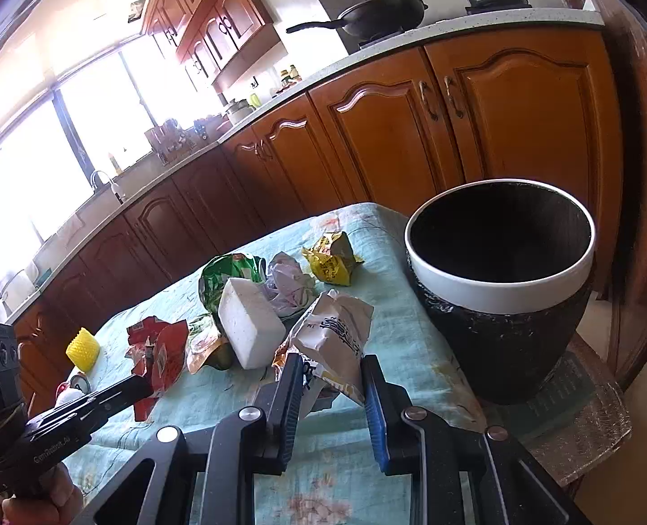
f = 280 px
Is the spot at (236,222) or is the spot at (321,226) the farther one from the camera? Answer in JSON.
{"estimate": "spot at (236,222)"}
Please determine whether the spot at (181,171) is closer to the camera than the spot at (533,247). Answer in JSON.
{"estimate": false}
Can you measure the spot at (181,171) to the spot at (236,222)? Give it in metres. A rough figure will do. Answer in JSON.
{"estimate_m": 0.5}
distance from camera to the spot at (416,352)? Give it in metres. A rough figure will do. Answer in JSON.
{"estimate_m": 0.2}
